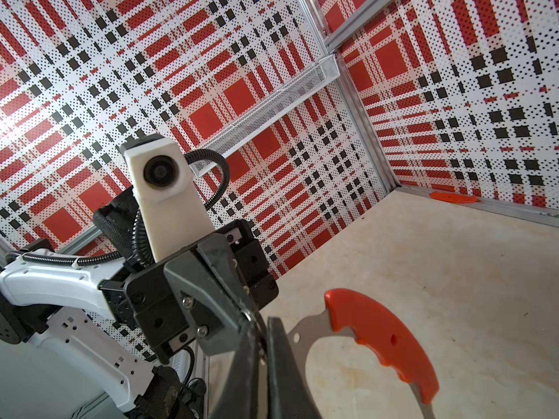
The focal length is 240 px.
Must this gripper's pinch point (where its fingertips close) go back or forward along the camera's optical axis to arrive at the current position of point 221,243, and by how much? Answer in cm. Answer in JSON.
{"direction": "forward", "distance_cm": 6.7}

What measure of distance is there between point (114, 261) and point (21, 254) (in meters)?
0.155

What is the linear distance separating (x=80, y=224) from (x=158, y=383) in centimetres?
47.5

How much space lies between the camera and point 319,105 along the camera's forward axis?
0.729 metres

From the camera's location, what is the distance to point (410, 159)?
714 mm

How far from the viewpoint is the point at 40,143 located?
0.558 metres

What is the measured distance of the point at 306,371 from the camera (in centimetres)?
45.2

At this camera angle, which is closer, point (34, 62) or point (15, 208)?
point (34, 62)

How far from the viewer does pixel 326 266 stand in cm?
65.8

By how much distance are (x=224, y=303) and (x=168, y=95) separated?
2.165ft

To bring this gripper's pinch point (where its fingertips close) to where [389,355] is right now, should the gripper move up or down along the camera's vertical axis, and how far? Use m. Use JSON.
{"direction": "down", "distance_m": 0.021}

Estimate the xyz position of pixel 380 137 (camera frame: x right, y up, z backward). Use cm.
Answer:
(31.3, 21.3, -76.2)

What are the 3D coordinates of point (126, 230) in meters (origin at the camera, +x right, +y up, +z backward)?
(-0.153, -0.019, -0.222)

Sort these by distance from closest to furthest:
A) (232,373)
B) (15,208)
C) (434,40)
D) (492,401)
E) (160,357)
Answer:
(232,373), (160,357), (492,401), (434,40), (15,208)

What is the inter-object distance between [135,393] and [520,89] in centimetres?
79.1

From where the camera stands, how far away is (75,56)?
0.541 meters

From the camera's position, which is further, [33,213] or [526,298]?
[33,213]

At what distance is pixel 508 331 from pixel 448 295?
86mm

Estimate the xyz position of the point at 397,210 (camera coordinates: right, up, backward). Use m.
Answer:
(0.328, -0.001, -0.688)

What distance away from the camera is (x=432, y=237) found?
548 mm

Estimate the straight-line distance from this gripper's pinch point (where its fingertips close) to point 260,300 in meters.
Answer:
0.097

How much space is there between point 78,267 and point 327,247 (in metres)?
0.596

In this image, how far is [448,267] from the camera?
18.49 inches

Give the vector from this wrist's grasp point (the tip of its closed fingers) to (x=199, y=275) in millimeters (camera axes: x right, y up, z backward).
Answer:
(-41, 11, -45)

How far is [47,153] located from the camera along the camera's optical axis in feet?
1.857

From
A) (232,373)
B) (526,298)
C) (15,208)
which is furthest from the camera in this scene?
(15,208)

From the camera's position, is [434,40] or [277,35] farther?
[277,35]
